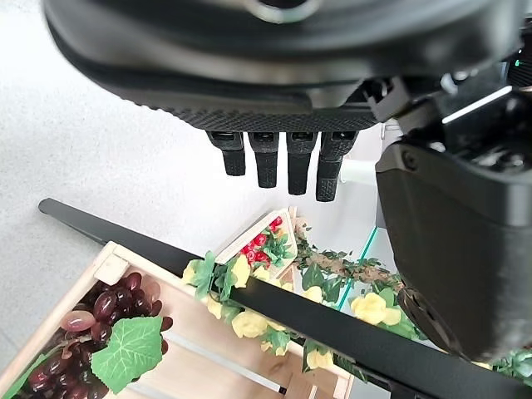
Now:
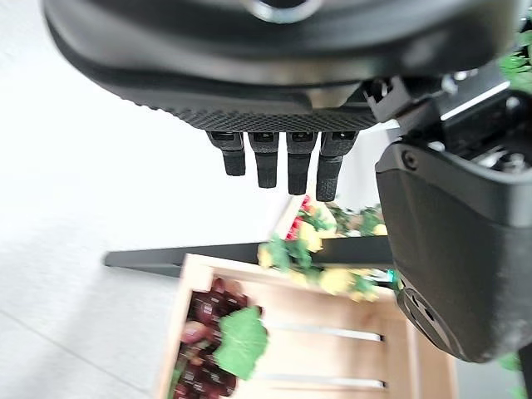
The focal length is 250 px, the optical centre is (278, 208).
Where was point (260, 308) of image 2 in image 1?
[169, 320]
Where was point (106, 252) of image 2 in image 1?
[46, 196]
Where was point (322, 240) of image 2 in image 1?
[250, 280]
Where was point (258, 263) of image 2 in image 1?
[181, 275]
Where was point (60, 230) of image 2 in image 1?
[6, 156]
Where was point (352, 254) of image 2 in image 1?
[270, 306]
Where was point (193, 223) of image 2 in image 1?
[153, 201]
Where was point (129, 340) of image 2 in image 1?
[30, 295]
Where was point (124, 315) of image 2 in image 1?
[36, 267]
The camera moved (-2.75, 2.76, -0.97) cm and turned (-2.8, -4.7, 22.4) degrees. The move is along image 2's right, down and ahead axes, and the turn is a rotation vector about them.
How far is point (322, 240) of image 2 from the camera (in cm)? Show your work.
Same point in image 1: (250, 280)
Lens distortion: small
Corrected for the turn = (250, 280) rotated by (2.8, 4.7, -22.4) degrees = (297, 268)
Shift in y = 268 - 240 = 28 px
Pixels from centre = 268 - 208 = 60 px
Depth = (focal length * move down - pixels from centre * move ahead) / shift = (250 * 2.76 - 60 * (-0.97)) / 28 = (690 - (-58.2)) / 28 = 748.2 / 28 = 26.7 cm
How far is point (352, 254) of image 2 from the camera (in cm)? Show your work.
Same point in image 1: (270, 306)
Lens distortion: small
Corrected for the turn = (270, 306) rotated by (2.8, 4.7, -22.4) degrees = (325, 285)
Shift in y = 285 - 254 = 31 px
Pixels from centre = 285 - 208 = 77 px
Depth = (focal length * move down - pixels from centre * move ahead) / shift = (250 * 2.76 - 77 * (-0.97)) / 31 = (690 - (-74.69)) / 31 = 764.69 / 31 = 24.7 cm
